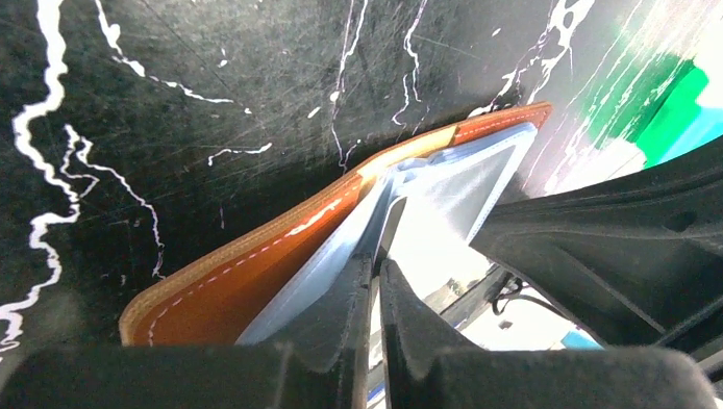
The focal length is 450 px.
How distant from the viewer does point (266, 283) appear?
0.344ft

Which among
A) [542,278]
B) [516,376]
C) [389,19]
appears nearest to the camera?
[516,376]

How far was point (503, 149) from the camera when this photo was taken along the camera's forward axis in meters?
0.15

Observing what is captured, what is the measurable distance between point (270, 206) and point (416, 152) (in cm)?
4.5

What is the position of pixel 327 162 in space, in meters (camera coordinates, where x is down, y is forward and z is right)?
(-0.010, 0.106, -0.008)

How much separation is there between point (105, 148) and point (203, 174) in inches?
0.73

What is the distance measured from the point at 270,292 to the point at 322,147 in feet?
0.12

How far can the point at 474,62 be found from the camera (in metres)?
0.12

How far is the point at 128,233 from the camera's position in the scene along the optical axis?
80 millimetres

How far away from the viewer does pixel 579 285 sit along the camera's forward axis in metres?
0.17

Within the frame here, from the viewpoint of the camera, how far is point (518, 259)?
182mm

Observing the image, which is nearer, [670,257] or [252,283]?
[252,283]

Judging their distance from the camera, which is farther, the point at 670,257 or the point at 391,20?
the point at 670,257

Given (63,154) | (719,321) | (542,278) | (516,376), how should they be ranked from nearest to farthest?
(516,376) < (63,154) < (719,321) < (542,278)

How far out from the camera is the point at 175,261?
0.305 feet

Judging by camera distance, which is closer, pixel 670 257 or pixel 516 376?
pixel 516 376

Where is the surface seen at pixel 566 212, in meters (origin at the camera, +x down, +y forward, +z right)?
(0.003, 0.166, 0.077)

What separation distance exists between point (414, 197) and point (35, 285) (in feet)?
0.30

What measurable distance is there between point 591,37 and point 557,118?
47 mm

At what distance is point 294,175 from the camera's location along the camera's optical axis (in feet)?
0.33

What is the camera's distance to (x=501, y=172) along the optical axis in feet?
0.52

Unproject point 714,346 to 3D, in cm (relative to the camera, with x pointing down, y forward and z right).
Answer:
(4.5, 13.5, 11.1)
